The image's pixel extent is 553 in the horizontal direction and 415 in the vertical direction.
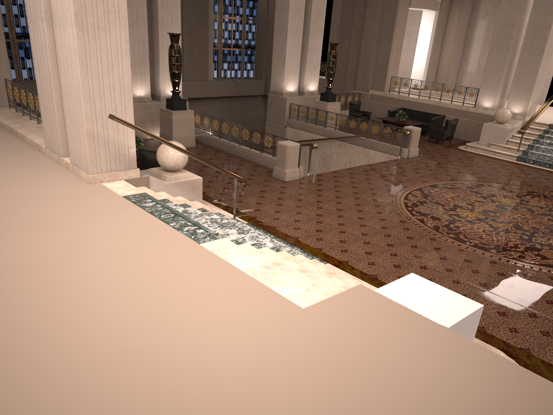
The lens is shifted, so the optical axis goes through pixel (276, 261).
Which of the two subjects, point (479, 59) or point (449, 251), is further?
point (479, 59)

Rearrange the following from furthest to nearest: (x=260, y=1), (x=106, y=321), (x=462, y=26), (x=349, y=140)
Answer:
(x=260, y=1), (x=462, y=26), (x=349, y=140), (x=106, y=321)

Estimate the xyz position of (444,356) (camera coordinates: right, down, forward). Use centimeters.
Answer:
(125, 70, 353)

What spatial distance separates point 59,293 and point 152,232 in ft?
4.79

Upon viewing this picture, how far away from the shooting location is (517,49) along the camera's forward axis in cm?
1544

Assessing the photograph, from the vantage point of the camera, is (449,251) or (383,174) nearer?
(449,251)

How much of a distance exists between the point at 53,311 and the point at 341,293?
2400 millimetres

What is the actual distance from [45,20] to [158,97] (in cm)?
748

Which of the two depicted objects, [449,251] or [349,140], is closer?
[449,251]

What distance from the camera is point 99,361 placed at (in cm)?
321

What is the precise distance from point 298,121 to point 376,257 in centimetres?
1030

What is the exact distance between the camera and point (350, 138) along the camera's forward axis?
14880mm

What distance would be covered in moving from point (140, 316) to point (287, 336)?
1166 millimetres

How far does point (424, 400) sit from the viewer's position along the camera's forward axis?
309 centimetres

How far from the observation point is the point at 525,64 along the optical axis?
14.9m

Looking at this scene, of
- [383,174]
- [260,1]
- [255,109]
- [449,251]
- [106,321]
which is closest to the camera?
[106,321]

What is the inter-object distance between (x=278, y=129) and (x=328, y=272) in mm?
12287

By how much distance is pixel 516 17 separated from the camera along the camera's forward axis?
48.6ft

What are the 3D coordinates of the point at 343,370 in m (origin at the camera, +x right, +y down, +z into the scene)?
(0.47, 0.75, 3.31)

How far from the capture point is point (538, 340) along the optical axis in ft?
18.3

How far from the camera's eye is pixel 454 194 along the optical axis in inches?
424

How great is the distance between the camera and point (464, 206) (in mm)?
9996

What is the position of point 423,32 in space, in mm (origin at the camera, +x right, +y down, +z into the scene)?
(6553, -10250, 21266)
